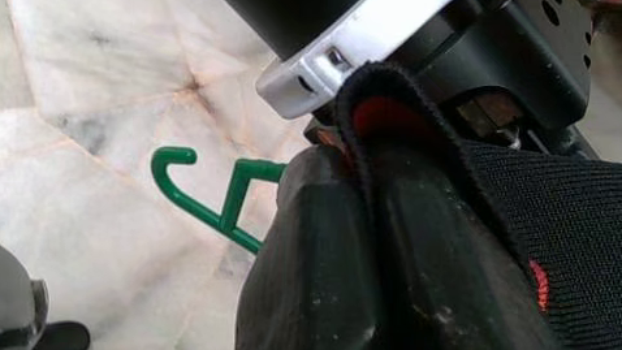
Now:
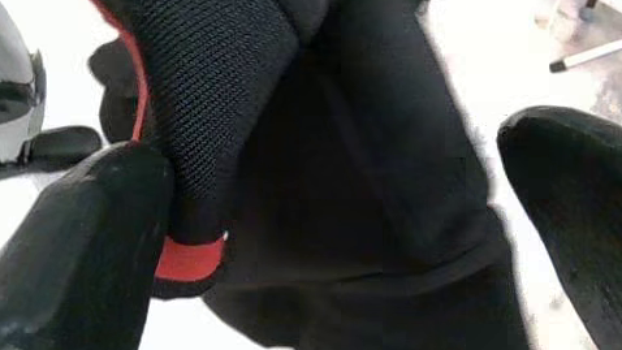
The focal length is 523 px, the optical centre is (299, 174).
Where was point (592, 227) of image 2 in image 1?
on the gripper
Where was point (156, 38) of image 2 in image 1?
moved
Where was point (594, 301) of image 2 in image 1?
on the gripper
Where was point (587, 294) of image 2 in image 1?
on the gripper
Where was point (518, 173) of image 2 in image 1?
on the gripper
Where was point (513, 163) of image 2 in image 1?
on the gripper
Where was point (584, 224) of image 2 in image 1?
on the gripper
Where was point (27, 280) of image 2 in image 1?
on the gripper
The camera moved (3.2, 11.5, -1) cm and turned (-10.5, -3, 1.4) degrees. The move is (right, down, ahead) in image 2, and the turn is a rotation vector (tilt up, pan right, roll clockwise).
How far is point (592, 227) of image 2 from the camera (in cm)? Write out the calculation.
Same point in image 1: it moves with the camera, so can't triangulate
Depth ≈ 7.8 cm
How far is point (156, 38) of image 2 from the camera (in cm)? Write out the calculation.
Same point in image 1: it moved, so can't triangulate
Depth ≈ 8.3 cm
